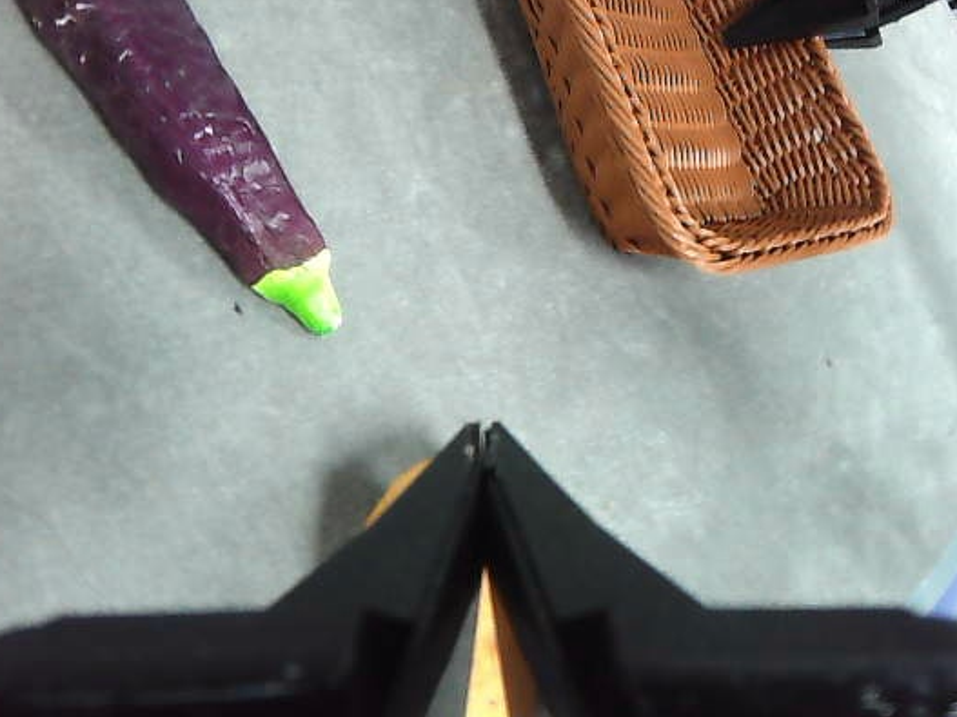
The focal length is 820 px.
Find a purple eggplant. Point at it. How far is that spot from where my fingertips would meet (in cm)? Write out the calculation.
Where the fingertips would meet: at (481, 450), depth ≈ 13.3 cm
Purple eggplant: at (162, 82), depth ≈ 25.0 cm
Forward = object depth − fingertip depth = 25.0 − 13.3 = 11.7 cm
Right of the fingertips ≈ -9.7 cm
Down from the fingertips ≈ -8.8 cm
Total distance = √(forward² + right² + down²) = √(11.7² + (-9.7)² + (-8.8)²) = 17.6 cm
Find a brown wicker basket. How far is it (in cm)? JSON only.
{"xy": [687, 64], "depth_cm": 48.4}
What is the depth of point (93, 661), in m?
0.053
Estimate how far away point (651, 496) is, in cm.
35.1
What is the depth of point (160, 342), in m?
0.253
